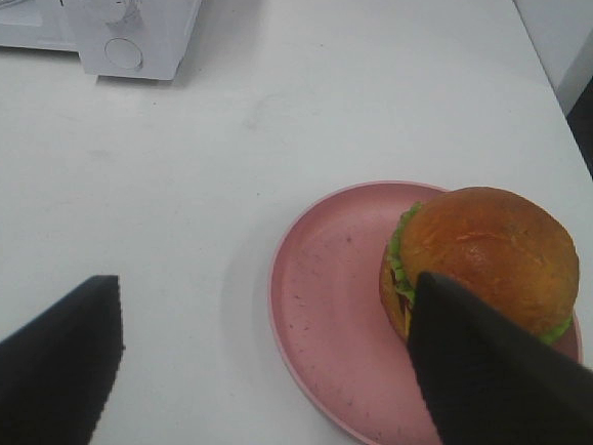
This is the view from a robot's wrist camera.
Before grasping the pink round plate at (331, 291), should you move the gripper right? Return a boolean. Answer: true
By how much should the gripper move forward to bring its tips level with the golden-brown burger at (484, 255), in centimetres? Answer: 16.2 centimetres
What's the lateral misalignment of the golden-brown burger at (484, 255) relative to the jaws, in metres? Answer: 0.132 metres to the right
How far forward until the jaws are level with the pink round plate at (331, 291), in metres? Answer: 0.228 metres
